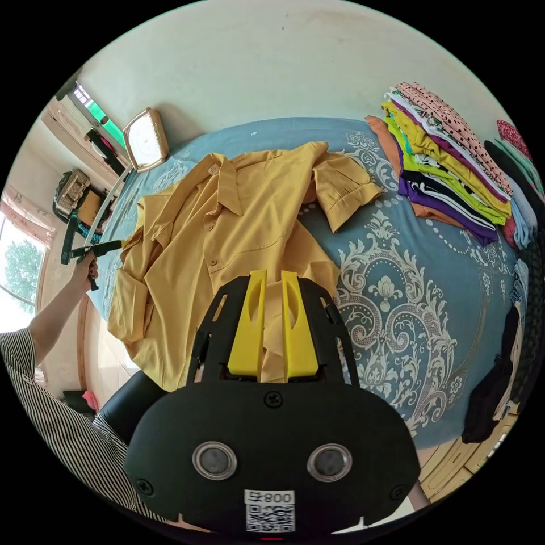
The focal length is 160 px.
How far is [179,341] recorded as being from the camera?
11.85 inches

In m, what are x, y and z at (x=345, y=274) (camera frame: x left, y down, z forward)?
(-0.126, -0.005, 0.265)

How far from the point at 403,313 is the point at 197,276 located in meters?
0.424

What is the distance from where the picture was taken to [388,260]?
25.0 cm

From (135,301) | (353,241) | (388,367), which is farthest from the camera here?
(135,301)

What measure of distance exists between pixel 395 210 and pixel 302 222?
220 mm

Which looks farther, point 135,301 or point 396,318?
point 135,301

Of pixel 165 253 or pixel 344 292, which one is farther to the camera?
pixel 165 253

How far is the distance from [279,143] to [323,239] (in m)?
0.392

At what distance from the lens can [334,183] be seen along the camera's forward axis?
274 millimetres

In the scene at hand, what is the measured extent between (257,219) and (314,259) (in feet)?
0.488

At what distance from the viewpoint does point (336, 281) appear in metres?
0.259

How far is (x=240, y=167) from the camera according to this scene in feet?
1.328

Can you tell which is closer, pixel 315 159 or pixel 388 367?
pixel 388 367

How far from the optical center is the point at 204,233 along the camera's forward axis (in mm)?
369

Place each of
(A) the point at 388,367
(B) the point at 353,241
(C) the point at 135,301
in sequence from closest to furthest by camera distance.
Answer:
(A) the point at 388,367
(B) the point at 353,241
(C) the point at 135,301

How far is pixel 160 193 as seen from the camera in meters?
0.445

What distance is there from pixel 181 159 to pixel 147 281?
2.052 ft

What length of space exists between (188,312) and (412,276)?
466 mm

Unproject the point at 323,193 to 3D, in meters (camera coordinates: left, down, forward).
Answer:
(-0.096, -0.163, 0.274)

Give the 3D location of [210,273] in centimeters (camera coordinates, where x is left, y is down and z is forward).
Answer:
(13.8, -0.9, 32.6)

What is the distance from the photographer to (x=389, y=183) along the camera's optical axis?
11.60 inches

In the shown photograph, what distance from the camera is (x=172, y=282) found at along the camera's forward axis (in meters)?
0.342
